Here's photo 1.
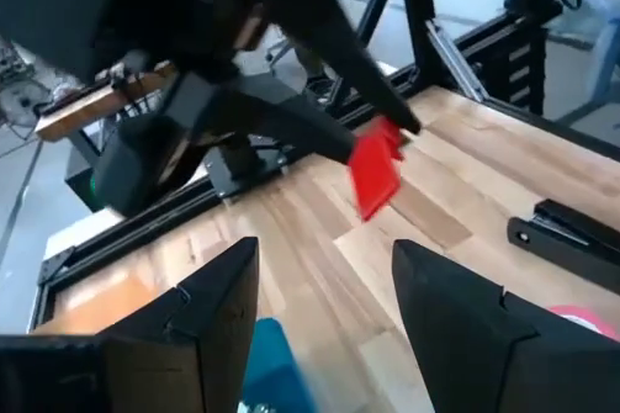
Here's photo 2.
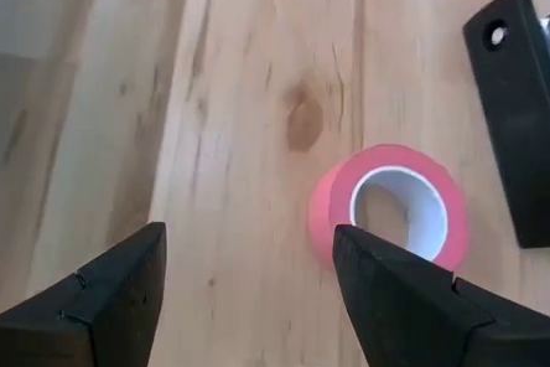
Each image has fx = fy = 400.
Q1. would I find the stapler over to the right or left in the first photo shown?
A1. right

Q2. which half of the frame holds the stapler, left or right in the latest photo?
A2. right

